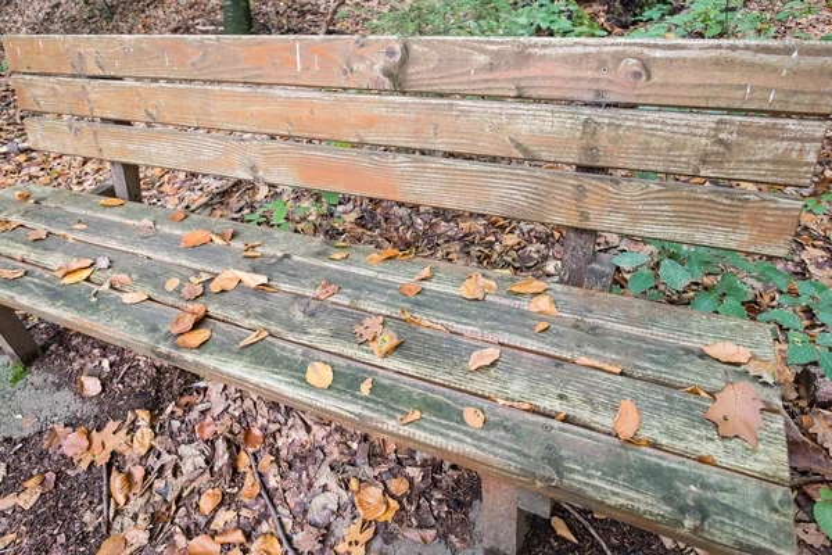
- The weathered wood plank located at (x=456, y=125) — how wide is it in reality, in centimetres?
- I'd estimate 9.3 centimetres.
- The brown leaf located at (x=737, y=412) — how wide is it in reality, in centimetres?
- I'd estimate 8.3 centimetres.
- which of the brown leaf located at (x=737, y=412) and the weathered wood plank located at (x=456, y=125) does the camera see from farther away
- The weathered wood plank is the more distant one.
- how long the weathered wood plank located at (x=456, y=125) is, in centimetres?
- I make the weathered wood plank located at (x=456, y=125) about 166.2 centimetres.
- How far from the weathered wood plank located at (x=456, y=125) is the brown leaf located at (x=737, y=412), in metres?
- It comes to 0.768 metres.
